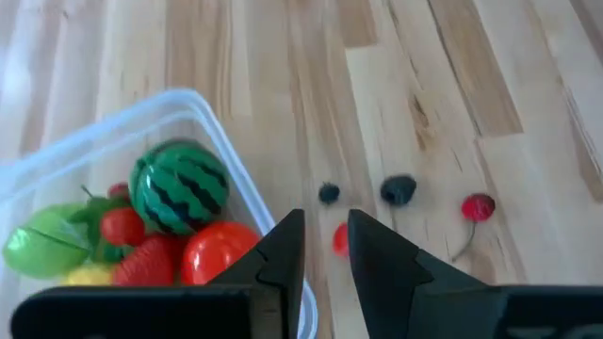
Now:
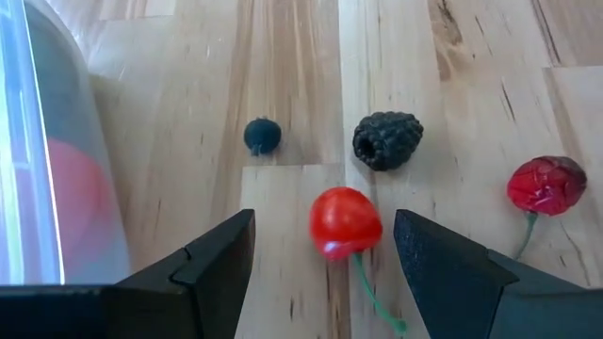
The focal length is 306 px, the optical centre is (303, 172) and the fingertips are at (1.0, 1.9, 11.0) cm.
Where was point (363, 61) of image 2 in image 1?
[376, 141]
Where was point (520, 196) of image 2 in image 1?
[467, 214]
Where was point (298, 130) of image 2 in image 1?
[346, 186]
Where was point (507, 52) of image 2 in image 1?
[453, 130]
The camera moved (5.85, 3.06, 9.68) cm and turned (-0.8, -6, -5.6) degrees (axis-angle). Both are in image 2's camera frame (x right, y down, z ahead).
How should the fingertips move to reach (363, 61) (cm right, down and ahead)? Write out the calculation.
Same point in image 1: (376, 141)
Lens distortion: small
With the camera's turn undone = (376, 141) rotated by (0.8, 6, 5.6) degrees = (414, 145)
Shift in y = 145 − 61 = 84 px
Pixels from centre = 145 − 172 = -27 px
Depth = (focal length × move down − pixels from centre × move ahead) / shift = (306 × 3.06 − (-27) × 9.68) / 84 = (936.36 − (-261.36)) / 84 = 1197.72 / 84 = 14.3 cm
Right of the camera = (x − centre x) × depth / focal length = (363 − 303) × 14.3 / 306 = 2.8 cm
Down from the camera = (y − centre y) × depth / focal length = (61 − 172) × 14.3 / 306 = -5.2 cm
From the fingertips = (right, down, depth) − fingertips = (2.8, -5.2, 14.3) − (1.0, 1.9, 11.0) = (1.8, -7.1, 3.3) cm
Between the fingers? no
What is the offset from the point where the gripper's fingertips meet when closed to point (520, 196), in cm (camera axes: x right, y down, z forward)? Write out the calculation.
Same point in image 1: (467, 214)
Lens distortion: small
With the camera's turn undone = (467, 214) rotated by (0.8, 6, 5.6) degrees = (505, 231)
Shift in y = 231 − 196 = 35 px
Pixels from centre = 231 − 172 = 59 px
Depth = (focal length × move down − pixels from centre × move ahead) / shift = (306 × 3.06 − 59 × 9.68) / 35 = (936.36 − 571.12) / 35 = 365.24 / 35 = 10.4 cm
Right of the camera = (x − centre x) × depth / focal length = (520 − 303) × 10.4 / 306 = 7.4 cm
Down from the camera = (y − centre y) × depth / focal length = (196 − 172) × 10.4 / 306 = 0.8 cm
From the fingertips = (right, down, depth) − fingertips = (7.4, 0.8, 10.4) − (1.0, 1.9, 11.0) = (6.4, -1.1, -0.6) cm
Between the fingers? no
